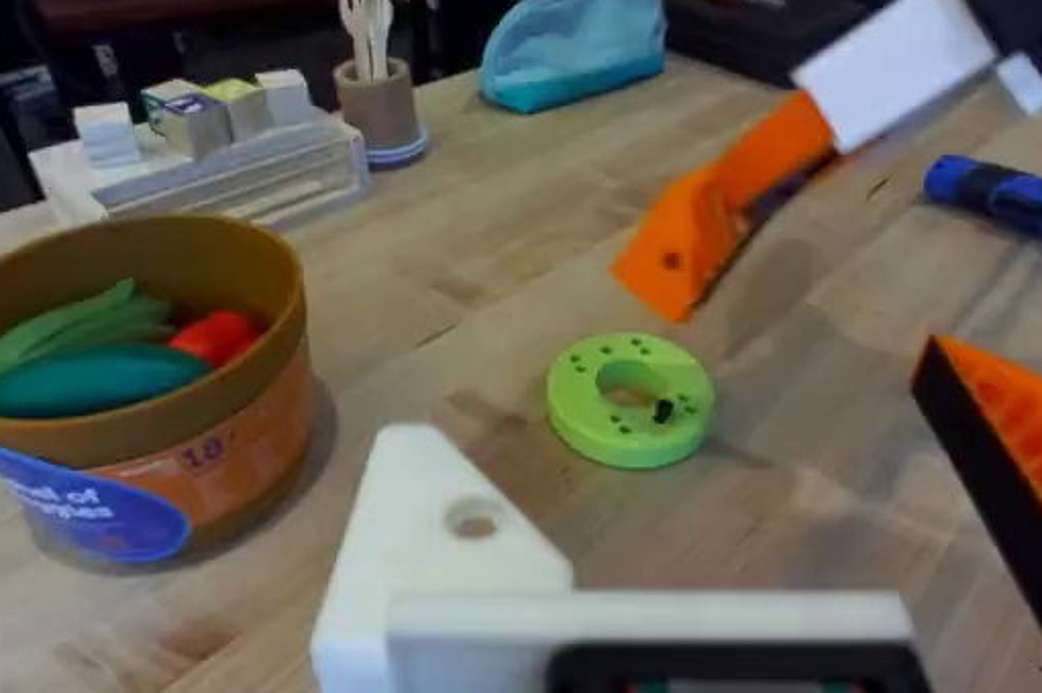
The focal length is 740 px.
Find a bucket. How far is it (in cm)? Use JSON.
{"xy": [149, 477], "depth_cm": 27.2}
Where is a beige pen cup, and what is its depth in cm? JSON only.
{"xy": [376, 100], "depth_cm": 57.3}
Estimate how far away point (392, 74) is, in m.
0.607
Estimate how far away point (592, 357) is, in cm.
40.5
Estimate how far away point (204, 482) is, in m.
0.289
